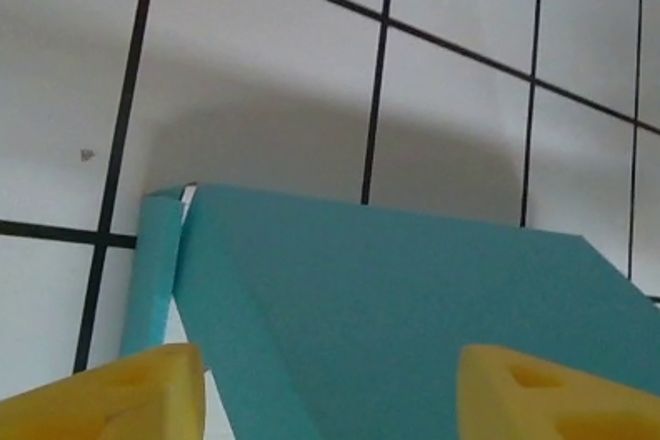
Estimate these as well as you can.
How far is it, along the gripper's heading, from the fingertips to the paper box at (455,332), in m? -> 0.070
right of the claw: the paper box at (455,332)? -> Yep
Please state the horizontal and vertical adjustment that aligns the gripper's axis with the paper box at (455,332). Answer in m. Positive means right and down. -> [0.036, 0.058]
